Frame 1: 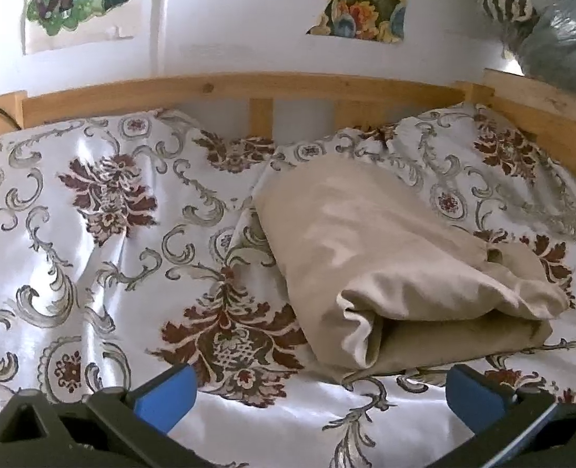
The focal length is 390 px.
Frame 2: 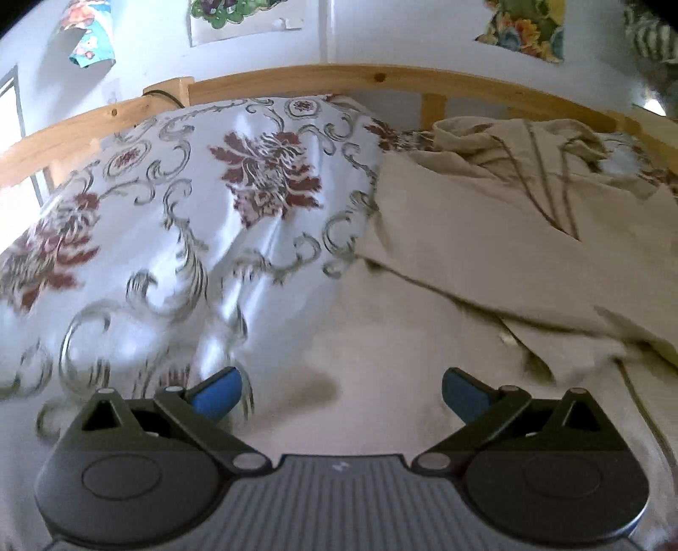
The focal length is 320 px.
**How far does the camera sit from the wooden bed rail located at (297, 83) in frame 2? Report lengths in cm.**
Around 50.0cm

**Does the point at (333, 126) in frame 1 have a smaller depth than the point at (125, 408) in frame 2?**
No

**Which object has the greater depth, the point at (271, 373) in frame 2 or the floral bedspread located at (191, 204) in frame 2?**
The floral bedspread located at (191, 204) in frame 2

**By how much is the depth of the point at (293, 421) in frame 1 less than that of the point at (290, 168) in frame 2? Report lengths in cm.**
13.9cm

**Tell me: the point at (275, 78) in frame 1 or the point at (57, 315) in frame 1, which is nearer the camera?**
The point at (57, 315) in frame 1

